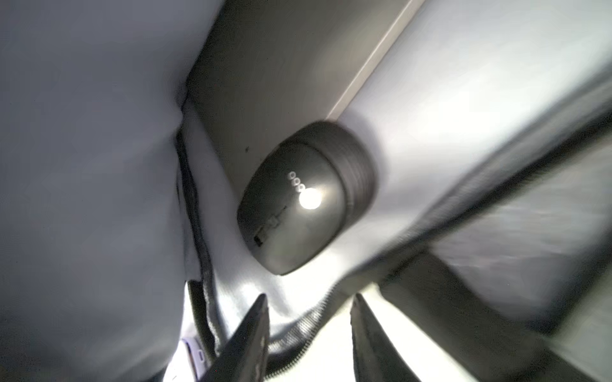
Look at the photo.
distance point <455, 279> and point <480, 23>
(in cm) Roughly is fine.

11 cm

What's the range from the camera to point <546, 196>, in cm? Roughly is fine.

8 cm

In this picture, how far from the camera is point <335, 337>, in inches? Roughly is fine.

5 in

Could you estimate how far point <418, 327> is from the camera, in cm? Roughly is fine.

11 cm

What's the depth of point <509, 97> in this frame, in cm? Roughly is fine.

8 cm

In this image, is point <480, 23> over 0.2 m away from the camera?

no

